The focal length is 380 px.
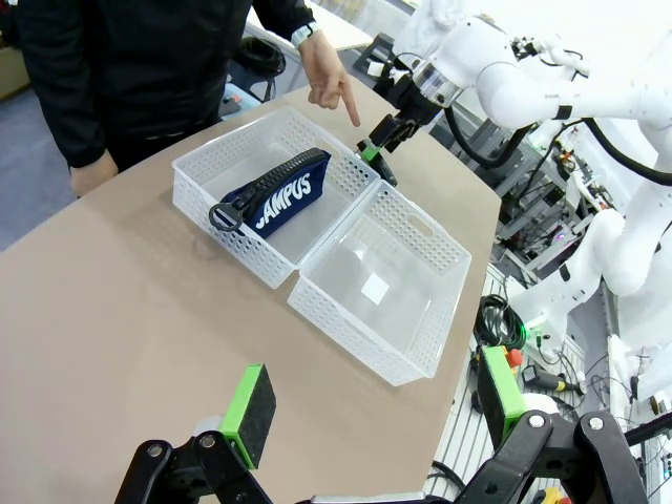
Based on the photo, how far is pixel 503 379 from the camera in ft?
0.352

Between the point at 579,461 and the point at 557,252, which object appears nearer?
the point at 579,461

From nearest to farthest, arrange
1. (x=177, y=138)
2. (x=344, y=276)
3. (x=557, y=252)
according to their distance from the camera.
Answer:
(x=344, y=276)
(x=177, y=138)
(x=557, y=252)

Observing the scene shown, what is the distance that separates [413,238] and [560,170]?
1983mm

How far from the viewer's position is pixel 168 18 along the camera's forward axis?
427 millimetres

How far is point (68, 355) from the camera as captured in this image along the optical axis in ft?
1.071

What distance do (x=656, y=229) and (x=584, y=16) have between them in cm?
331.3

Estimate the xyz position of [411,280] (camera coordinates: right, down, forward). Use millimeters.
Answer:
(126, 39, 647)

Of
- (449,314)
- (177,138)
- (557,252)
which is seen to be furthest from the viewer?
(557,252)

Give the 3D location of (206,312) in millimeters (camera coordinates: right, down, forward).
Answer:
(-159, 65, 441)

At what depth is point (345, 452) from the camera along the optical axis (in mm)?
420

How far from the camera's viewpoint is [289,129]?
66.9 cm

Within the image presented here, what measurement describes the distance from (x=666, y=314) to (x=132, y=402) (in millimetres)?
3398

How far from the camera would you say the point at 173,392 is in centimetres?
36.8

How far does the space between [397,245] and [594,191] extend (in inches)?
83.92

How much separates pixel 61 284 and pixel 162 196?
0.639 feet

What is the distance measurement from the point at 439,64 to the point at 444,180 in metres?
0.391

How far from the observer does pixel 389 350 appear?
0.453m

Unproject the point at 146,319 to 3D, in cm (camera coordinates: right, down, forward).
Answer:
(-21.9, 7.0, 39.7)

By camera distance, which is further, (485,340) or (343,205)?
(485,340)

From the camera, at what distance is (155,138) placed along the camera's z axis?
621 mm

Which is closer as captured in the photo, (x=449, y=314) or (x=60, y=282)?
(x=60, y=282)

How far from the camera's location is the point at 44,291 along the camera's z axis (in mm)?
345
